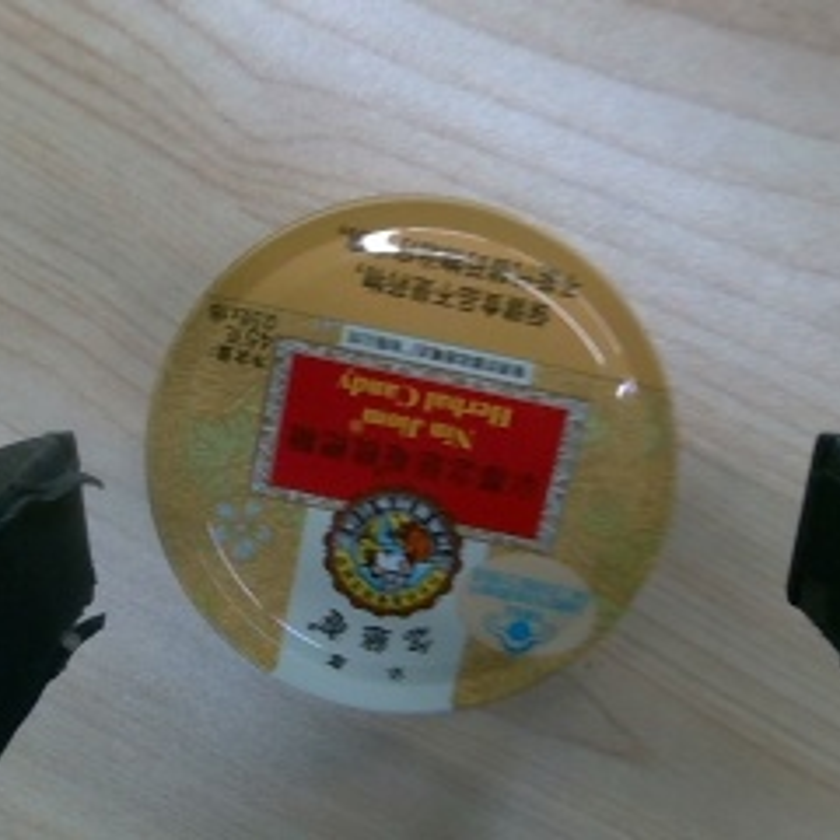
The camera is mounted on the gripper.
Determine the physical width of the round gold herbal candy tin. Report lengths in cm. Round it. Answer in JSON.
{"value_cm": 7}

